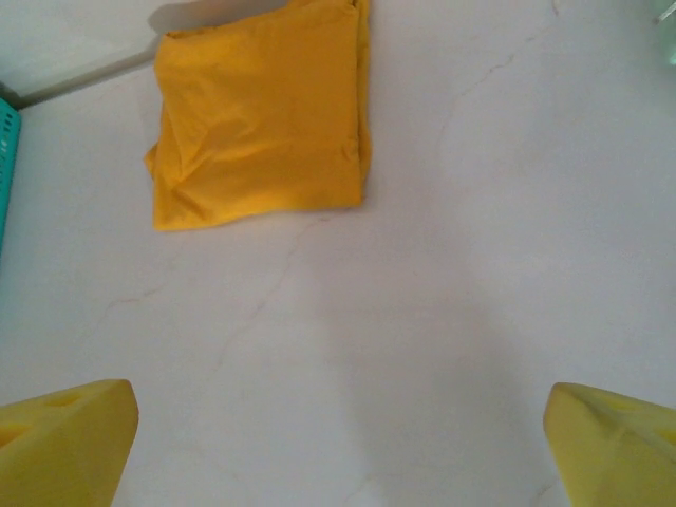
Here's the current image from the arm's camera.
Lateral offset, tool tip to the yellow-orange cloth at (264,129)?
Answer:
2.8 inches to the left, more or less.
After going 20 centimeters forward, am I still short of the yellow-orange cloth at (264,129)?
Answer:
yes
